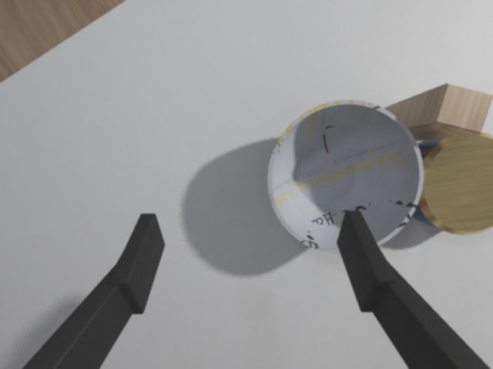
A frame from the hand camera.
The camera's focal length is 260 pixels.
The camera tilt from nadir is 5°.
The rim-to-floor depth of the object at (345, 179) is 5 cm.
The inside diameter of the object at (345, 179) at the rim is 11 cm.
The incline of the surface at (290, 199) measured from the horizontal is 46°.
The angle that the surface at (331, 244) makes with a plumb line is 7°.
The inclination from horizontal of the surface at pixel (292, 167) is 38°.
